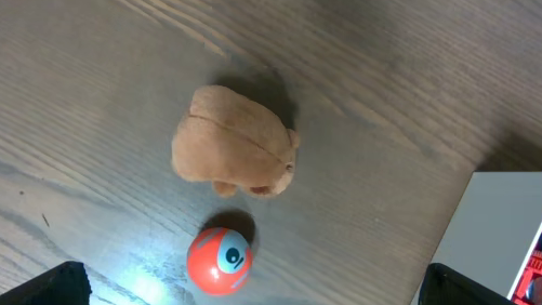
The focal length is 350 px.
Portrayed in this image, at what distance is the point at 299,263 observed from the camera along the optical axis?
35.2 centimetres

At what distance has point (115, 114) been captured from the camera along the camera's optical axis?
1.108 feet

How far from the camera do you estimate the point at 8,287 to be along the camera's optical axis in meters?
0.32

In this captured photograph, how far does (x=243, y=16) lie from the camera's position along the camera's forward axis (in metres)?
0.36

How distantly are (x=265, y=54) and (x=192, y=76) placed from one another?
78 mm

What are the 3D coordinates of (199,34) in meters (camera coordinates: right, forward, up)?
(-0.073, 0.353, 0.120)

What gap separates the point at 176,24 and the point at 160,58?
1.54 inches

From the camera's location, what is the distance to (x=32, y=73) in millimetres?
330

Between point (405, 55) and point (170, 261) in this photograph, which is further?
point (405, 55)

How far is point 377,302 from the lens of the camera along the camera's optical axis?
0.36 m

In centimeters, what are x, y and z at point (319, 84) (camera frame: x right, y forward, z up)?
(4.9, 36.5, 6.9)

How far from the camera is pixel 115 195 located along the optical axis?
0.33 m

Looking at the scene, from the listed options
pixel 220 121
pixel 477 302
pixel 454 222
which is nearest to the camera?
pixel 477 302

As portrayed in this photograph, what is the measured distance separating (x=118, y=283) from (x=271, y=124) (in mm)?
217

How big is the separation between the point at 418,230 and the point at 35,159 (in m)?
0.39

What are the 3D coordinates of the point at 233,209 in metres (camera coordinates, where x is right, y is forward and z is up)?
(-0.038, 0.347, -0.056)

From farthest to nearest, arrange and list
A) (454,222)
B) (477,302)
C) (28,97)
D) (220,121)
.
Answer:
1. (454,222)
2. (28,97)
3. (220,121)
4. (477,302)

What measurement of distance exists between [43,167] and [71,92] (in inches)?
3.06

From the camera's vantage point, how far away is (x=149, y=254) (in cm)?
33.5

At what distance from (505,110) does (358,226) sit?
20.2 centimetres

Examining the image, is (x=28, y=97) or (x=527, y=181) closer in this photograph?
(x=527, y=181)

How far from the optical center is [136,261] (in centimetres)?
33.3

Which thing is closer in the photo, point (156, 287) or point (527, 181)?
point (527, 181)
